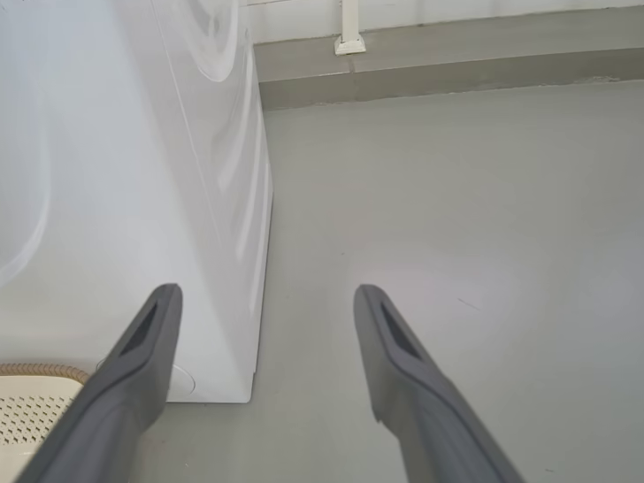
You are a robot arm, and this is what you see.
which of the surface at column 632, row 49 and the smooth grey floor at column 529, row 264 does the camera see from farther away The surface at column 632, row 49
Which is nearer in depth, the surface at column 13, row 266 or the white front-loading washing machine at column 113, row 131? The white front-loading washing machine at column 113, row 131
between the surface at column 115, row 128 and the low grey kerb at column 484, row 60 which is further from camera The low grey kerb at column 484, row 60
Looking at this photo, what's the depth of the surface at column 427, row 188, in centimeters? 74.8 centimetres
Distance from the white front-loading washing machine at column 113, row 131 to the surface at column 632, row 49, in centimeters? 102.5 centimetres
